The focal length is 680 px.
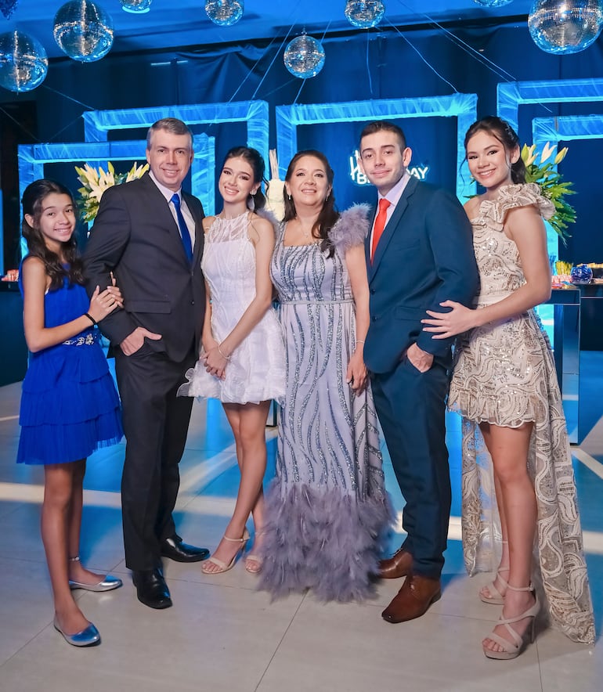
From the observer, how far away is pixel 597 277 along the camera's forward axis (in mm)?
8258

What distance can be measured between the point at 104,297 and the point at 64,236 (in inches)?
9.8

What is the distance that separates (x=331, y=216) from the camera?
8.48 ft

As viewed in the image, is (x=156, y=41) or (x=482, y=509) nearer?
(x=482, y=509)

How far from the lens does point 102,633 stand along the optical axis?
231cm

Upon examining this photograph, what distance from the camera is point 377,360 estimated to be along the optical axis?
240 centimetres

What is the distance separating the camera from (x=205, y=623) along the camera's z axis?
2375 mm

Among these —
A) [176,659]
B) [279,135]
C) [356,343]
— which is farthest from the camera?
[279,135]

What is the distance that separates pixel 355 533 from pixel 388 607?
278 mm

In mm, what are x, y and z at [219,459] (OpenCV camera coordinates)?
(-524, 724, 4352)

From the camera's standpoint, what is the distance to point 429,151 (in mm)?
8047

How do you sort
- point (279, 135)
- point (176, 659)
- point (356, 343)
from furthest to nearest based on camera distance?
1. point (279, 135)
2. point (356, 343)
3. point (176, 659)

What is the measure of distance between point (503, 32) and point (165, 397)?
706 cm

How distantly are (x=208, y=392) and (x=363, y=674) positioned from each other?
3.84 ft

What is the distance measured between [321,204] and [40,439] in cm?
132

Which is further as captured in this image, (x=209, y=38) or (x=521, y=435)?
(x=209, y=38)

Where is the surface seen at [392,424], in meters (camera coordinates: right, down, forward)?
(0.34, 0.29, 2.51)

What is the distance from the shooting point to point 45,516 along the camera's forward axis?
7.72ft

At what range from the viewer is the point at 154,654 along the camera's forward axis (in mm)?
2186

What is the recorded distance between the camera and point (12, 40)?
479cm

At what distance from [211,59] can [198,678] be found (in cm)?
809

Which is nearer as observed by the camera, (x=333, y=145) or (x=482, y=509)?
(x=482, y=509)

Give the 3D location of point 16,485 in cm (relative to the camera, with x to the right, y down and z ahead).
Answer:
(-162, 80, 387)
